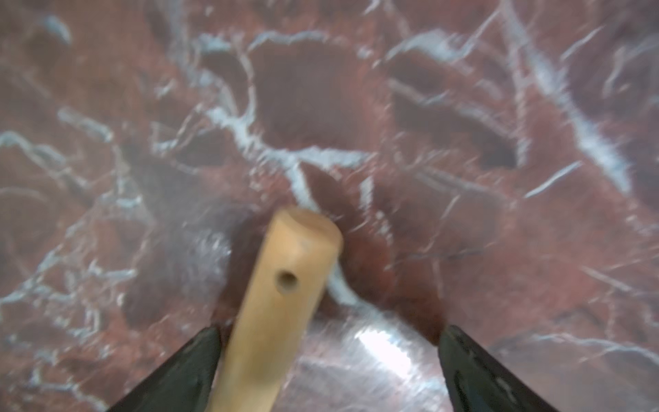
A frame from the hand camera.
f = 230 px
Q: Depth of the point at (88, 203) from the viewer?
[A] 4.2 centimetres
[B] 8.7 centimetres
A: B
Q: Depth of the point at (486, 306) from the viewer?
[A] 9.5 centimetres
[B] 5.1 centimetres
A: A
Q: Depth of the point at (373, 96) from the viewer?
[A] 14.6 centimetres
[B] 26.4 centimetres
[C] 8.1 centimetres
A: C
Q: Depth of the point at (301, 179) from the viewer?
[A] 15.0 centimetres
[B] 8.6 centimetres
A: B
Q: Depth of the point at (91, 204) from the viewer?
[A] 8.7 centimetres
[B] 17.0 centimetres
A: A
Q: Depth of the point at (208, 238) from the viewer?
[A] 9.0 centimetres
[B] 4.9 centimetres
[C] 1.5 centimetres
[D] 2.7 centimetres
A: A
